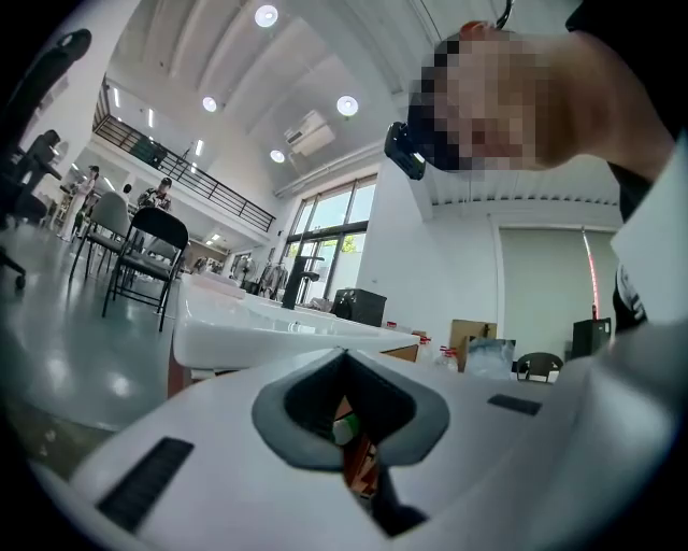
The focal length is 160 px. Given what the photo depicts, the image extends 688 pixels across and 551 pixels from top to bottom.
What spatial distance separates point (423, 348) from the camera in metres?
1.302

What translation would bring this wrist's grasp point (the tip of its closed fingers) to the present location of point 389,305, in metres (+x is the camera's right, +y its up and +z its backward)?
(0.747, -0.466, -2.439)

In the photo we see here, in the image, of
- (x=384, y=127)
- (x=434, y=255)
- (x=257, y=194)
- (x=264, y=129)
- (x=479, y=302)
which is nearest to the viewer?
(x=479, y=302)

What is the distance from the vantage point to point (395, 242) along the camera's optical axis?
112.39 inches

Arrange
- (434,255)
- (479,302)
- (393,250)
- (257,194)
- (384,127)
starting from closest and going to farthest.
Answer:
(479,302) < (434,255) < (393,250) < (384,127) < (257,194)

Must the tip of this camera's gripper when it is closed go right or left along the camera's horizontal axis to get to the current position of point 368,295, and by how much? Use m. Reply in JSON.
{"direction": "right", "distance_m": 0.299}

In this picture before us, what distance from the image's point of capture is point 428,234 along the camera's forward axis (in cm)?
251.9

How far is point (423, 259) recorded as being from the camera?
2456 mm

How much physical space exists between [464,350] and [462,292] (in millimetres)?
874

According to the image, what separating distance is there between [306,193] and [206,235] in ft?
15.535

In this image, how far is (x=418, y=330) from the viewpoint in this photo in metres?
2.154

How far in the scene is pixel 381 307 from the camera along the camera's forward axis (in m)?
2.048

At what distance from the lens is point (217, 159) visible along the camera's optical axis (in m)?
4.059

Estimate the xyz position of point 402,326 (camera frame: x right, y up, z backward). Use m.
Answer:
(0.815, -0.735, -2.092)

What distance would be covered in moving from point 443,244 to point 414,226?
63.7 centimetres

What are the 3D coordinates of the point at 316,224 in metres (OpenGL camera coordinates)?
(-0.859, 1.578, -5.072)

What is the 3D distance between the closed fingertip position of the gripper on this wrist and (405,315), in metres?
2.504

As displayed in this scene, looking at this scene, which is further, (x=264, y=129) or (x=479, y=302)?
(x=264, y=129)

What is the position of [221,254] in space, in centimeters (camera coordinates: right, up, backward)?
(-556.2, 85.7, -641.6)

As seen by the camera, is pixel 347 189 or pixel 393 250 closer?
pixel 393 250

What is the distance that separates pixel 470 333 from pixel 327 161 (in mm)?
6014

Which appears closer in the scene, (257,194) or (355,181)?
(355,181)

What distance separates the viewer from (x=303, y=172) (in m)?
5.308

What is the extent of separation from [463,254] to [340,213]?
11.348 ft

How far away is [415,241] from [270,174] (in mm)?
6289

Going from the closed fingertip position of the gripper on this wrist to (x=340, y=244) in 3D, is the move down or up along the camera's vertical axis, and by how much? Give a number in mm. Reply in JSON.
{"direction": "up", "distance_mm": 780}

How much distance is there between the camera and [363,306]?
6.306 feet
